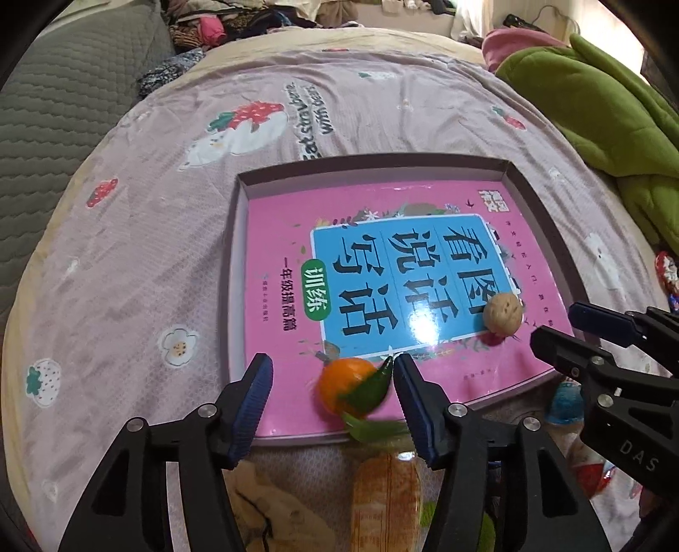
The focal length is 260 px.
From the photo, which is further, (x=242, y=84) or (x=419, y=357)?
(x=242, y=84)

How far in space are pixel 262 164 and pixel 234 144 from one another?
0.068 metres

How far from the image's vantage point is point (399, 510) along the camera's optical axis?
10.1 centimetres

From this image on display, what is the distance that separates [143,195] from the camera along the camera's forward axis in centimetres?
25.2

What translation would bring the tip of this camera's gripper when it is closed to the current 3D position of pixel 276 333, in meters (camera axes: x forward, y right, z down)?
(0.052, -0.042, -0.004)

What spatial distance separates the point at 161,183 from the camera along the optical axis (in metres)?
0.258

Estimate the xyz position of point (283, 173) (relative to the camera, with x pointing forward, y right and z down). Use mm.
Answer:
(226, -49, -110)

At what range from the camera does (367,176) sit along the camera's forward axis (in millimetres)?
236

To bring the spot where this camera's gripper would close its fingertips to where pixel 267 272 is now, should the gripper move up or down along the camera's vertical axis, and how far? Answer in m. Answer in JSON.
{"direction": "up", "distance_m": 0.050}

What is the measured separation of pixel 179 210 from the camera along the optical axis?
0.773ft

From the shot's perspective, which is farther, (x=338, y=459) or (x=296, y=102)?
(x=296, y=102)

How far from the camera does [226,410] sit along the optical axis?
2.97 inches

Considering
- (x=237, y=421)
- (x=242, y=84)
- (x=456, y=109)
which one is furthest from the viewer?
(x=242, y=84)

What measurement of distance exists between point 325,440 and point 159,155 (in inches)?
16.35

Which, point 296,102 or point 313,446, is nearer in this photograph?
point 313,446

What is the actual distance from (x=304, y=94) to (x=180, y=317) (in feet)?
1.238

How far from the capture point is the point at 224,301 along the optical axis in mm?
172

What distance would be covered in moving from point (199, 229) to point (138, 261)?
0.075 meters

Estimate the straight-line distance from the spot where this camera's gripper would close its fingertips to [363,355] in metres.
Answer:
0.049

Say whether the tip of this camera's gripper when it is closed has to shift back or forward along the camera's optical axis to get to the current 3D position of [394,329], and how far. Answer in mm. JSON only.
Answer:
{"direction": "forward", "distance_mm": 51}

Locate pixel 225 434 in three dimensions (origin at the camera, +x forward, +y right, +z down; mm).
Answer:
(67, -34, 44)

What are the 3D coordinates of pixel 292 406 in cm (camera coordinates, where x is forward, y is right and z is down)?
(16.1, -2.9, 7.6)

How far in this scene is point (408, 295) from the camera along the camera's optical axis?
0.626 feet

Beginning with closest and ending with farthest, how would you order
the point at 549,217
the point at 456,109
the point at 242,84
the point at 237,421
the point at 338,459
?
the point at 237,421, the point at 338,459, the point at 549,217, the point at 456,109, the point at 242,84

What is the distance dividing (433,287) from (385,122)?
0.245 meters

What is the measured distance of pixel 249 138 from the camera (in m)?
0.283

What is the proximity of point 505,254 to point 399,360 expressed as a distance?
0.562ft
